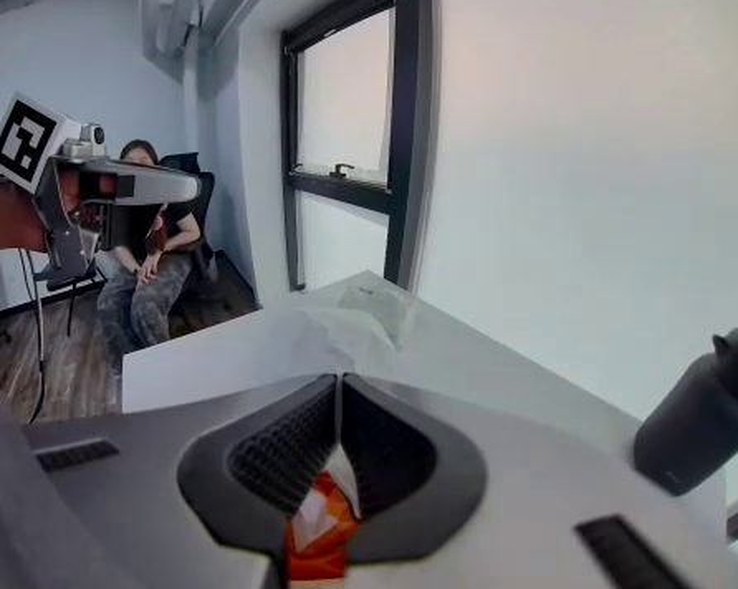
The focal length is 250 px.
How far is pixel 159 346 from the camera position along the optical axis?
0.374m

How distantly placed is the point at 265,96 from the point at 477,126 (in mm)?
1159

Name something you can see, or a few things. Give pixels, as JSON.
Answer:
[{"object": "holder", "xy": [316, 538]}]

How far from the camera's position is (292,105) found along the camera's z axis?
1115mm

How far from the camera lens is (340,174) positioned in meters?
1.098

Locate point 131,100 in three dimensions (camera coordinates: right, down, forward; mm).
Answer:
(-1830, -1448, 1076)

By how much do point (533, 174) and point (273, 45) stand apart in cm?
145.8

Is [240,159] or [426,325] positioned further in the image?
[240,159]

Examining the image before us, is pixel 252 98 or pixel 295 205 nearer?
pixel 252 98

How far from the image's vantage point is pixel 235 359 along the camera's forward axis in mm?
387

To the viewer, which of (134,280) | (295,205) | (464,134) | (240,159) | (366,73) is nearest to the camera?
(464,134)

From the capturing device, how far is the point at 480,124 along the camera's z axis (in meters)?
0.606

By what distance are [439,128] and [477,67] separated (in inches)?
8.86

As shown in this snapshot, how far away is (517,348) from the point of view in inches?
31.03

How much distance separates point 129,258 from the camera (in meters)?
0.947

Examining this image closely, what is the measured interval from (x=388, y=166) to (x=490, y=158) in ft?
1.163

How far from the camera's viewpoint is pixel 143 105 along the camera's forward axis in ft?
3.806

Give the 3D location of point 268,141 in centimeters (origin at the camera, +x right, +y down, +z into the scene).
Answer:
(-56.9, -87.0, 119.9)
